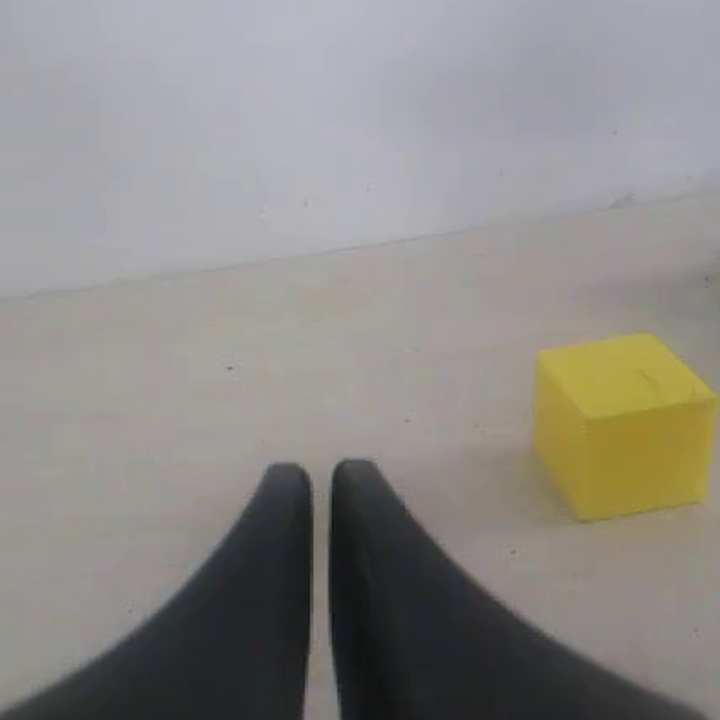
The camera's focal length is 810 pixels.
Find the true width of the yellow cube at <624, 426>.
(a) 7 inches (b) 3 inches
(b) 3 inches

